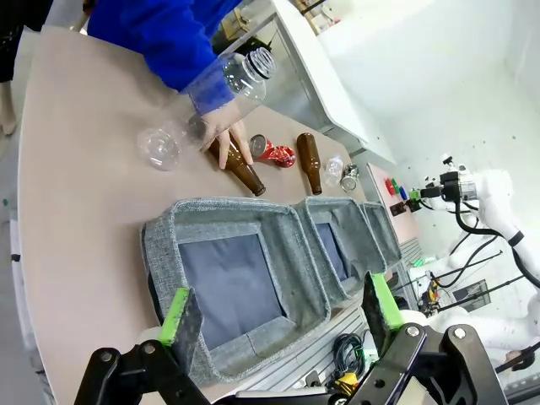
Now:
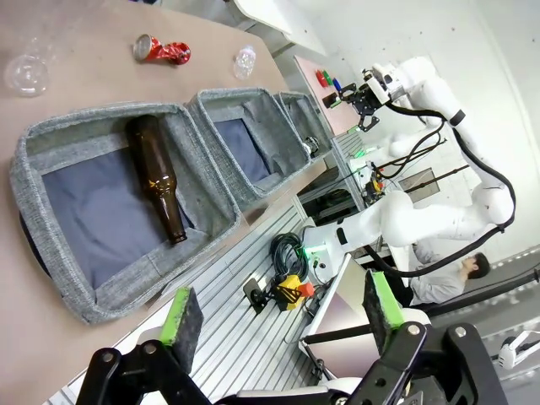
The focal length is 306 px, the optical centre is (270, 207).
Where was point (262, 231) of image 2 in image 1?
[328, 329]
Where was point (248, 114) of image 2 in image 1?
[335, 220]
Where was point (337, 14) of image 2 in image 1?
[407, 122]
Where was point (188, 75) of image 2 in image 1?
[289, 178]
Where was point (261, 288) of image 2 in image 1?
[321, 380]
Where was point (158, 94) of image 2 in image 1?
[265, 191]
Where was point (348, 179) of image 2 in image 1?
[407, 287]
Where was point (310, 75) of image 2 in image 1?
[380, 182]
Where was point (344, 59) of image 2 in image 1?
[410, 168]
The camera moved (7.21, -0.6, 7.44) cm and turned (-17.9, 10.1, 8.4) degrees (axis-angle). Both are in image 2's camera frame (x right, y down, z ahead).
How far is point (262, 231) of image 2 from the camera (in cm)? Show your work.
Same point in image 1: (328, 329)
Lens distortion: too large to triangulate
Estimated depth ≈ 91.4 cm
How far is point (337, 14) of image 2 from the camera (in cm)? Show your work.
Same point in image 1: (407, 122)
Lens distortion: too large to triangulate
Estimated depth ≈ 306.6 cm
